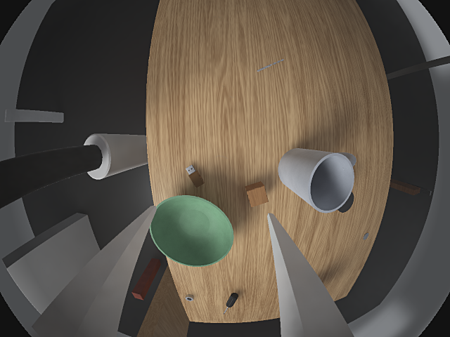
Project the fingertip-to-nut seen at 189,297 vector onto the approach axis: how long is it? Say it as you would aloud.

Four centimetres

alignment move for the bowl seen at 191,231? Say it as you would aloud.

Left five centimetres, then down fifteen centimetres

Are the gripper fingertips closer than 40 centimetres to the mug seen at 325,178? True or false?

True

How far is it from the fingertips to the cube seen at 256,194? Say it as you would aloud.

Fourteen centimetres

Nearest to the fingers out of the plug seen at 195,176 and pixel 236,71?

The plug seen at 195,176

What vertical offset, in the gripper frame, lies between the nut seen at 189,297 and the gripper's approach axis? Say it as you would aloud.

Down thirty-five centimetres

